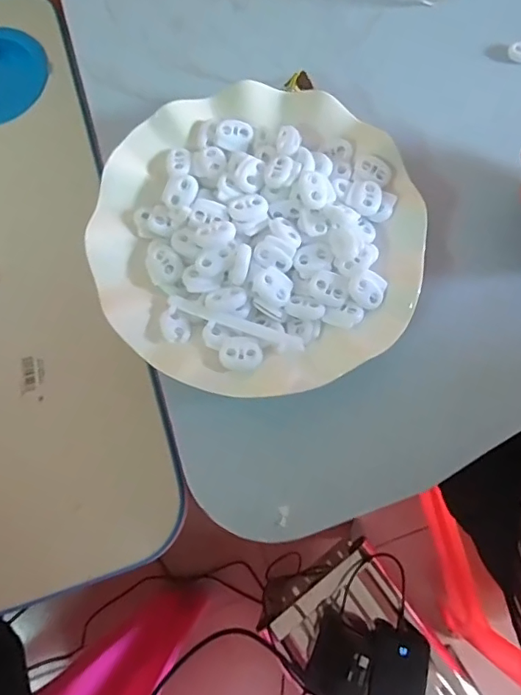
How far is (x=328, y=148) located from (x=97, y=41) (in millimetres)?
176

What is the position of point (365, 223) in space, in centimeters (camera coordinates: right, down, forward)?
(6.0, -7.2, 27.3)

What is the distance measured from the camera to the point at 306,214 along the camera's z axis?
0.266 meters

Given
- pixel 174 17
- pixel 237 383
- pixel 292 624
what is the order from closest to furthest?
1. pixel 237 383
2. pixel 174 17
3. pixel 292 624

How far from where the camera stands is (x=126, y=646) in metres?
0.728

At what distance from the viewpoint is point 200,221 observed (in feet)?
0.880

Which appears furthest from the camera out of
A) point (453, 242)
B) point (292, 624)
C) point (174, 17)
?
point (292, 624)

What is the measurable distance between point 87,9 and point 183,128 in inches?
5.12

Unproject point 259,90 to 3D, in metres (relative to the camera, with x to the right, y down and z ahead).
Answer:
(-0.001, -0.157, 0.286)

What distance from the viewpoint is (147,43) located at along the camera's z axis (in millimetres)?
323

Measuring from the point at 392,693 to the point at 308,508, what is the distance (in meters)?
0.596

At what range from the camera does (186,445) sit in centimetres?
27.2

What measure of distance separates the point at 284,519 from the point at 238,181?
182 millimetres

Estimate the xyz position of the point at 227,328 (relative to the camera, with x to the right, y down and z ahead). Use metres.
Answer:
(-0.017, -0.012, 0.263)

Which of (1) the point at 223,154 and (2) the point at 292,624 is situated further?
(2) the point at 292,624

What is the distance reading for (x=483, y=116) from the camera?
0.307m

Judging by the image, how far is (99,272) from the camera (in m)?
0.273

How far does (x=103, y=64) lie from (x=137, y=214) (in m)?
0.122

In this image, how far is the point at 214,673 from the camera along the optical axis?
89.8 cm

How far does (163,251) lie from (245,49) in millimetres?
164

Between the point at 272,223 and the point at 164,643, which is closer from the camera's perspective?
the point at 272,223

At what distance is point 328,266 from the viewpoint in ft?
0.862

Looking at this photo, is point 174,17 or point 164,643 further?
point 164,643
